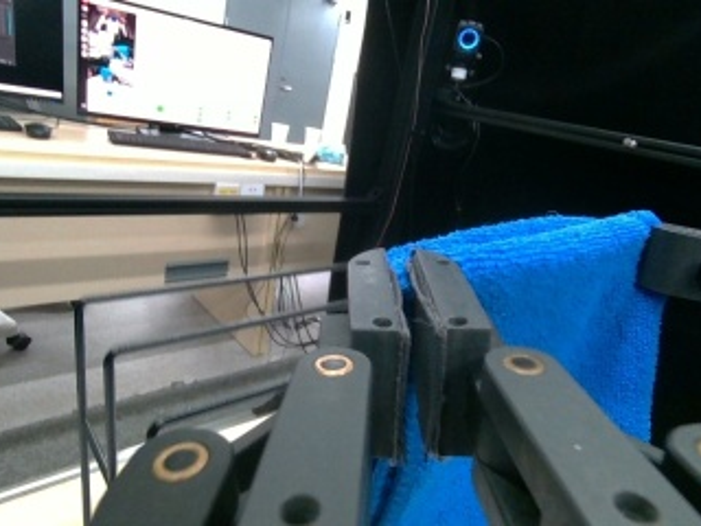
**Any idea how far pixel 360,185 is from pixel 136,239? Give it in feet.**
2.2 ft

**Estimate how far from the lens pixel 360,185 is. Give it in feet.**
4.8 ft

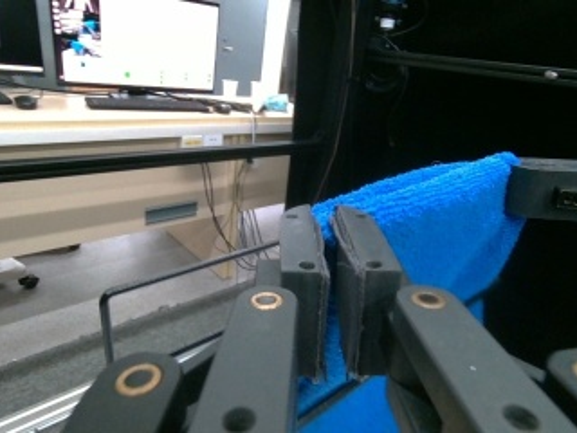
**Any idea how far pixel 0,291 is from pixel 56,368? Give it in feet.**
1.7 ft

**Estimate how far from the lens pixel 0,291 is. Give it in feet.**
4.8 ft

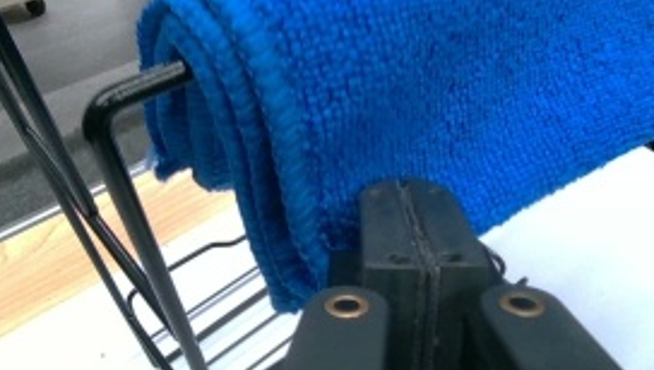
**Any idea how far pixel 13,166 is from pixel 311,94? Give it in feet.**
4.5 ft

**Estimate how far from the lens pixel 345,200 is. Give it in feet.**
0.3 ft

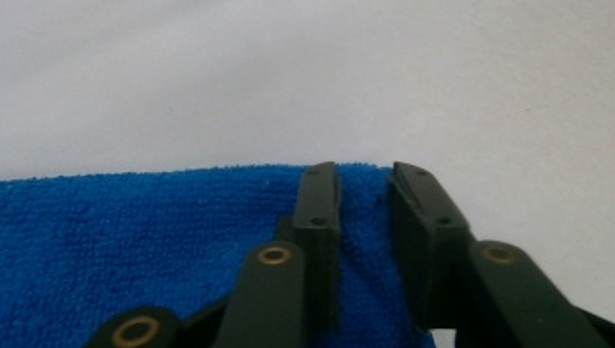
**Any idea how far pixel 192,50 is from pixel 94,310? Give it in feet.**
0.3 ft

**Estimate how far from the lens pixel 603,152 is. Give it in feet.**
0.4 ft

